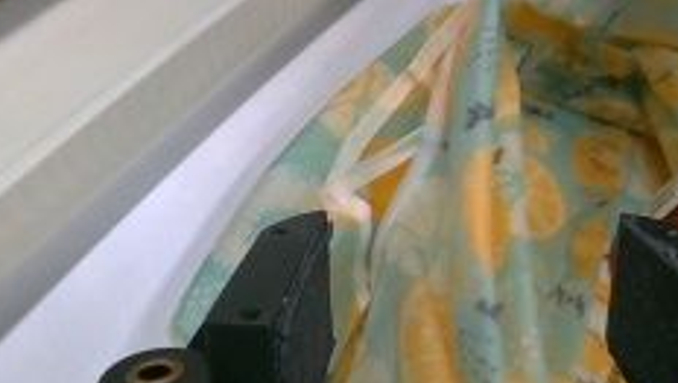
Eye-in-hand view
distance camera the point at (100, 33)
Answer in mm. 257 mm from the camera.
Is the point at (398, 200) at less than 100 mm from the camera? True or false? False
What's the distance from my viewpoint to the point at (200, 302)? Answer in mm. Approximately 178 mm.
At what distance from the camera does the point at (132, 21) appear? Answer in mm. 266 mm.
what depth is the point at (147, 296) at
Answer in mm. The point at (147, 296) sits about 198 mm away.
